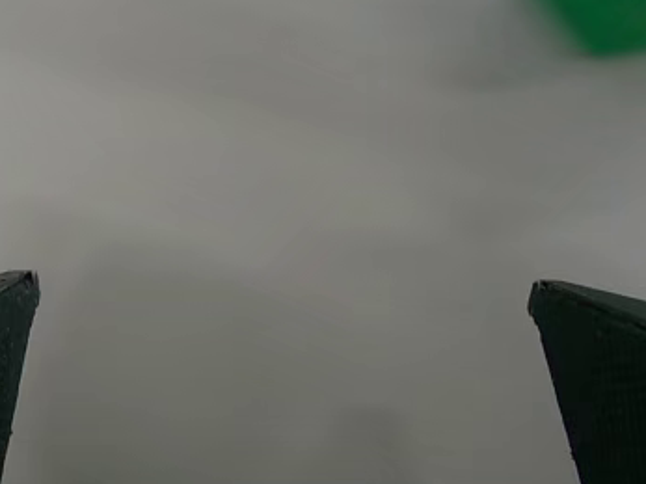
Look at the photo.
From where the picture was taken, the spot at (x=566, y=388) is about 9.4 cm away.
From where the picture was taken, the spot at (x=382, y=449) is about 9.7 cm away.
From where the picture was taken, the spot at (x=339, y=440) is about 9.7 cm away.
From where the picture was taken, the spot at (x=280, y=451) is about 9.4 cm away.
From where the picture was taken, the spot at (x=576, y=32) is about 17.2 cm away.
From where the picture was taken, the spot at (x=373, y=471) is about 9.5 cm away.
